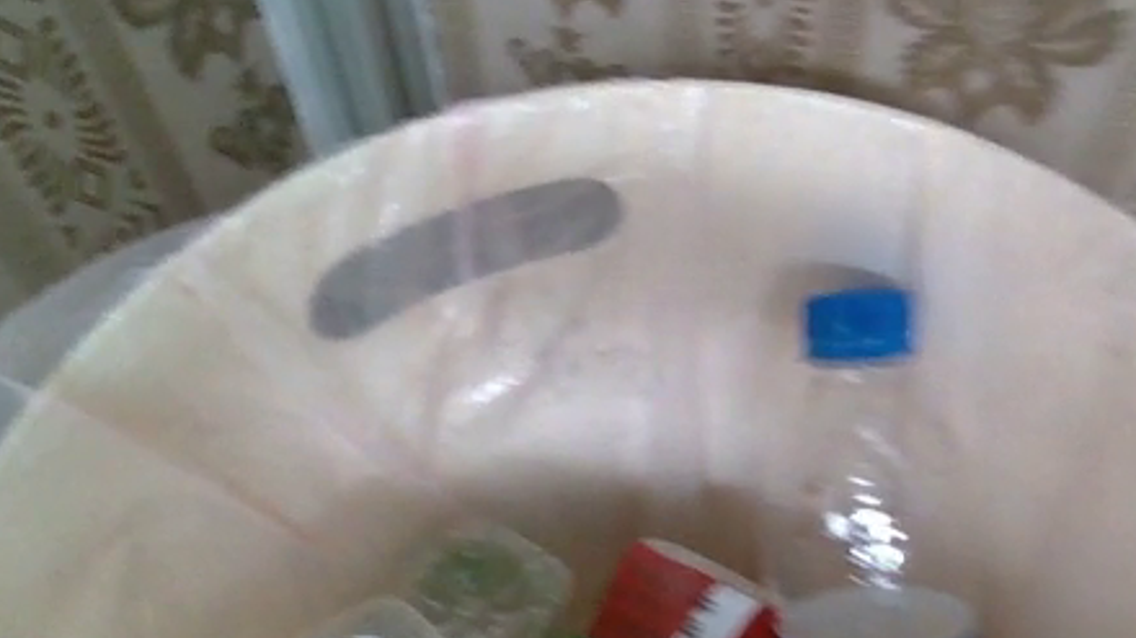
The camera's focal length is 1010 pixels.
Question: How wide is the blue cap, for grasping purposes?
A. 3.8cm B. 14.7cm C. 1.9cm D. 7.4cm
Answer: C

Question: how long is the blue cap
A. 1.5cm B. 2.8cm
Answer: B

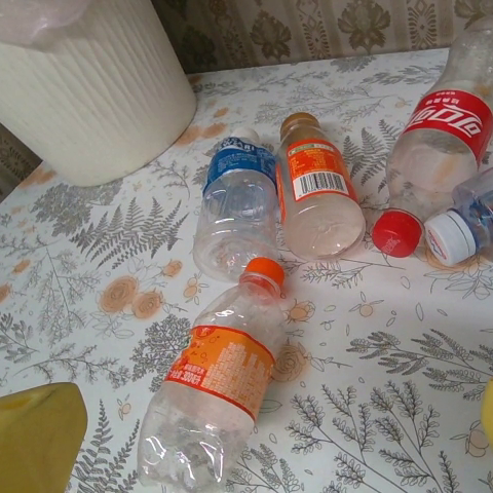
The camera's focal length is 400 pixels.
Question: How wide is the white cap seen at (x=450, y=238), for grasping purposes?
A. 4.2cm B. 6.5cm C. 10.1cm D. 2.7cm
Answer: D

